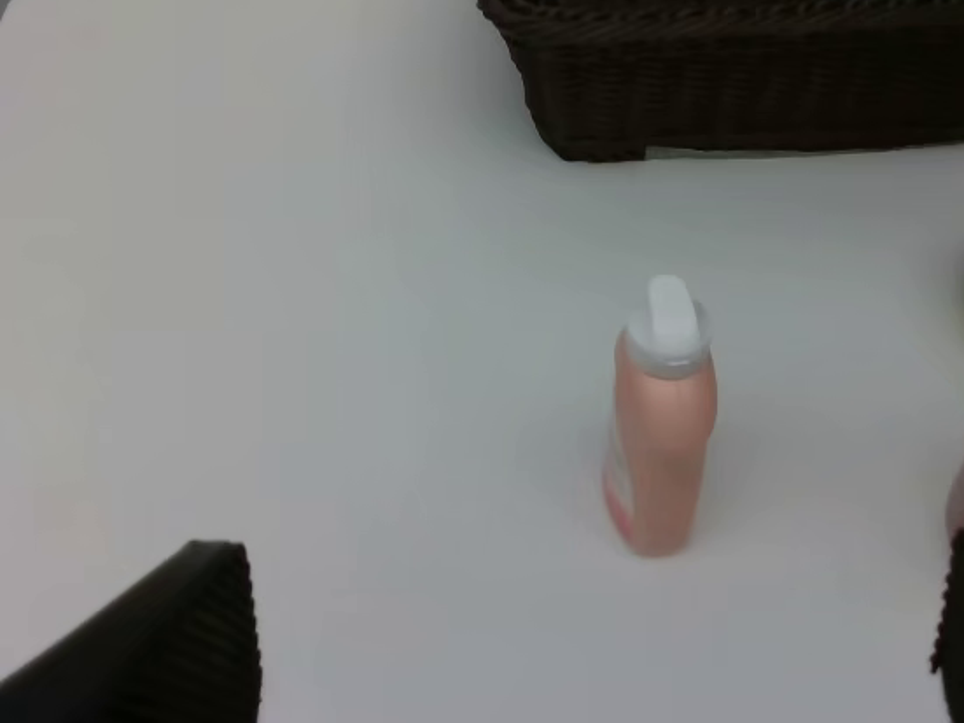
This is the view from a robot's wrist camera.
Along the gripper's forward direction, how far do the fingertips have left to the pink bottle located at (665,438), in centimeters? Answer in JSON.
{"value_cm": 19.7}
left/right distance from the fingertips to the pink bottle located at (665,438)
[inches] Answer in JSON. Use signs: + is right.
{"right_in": 1.1}
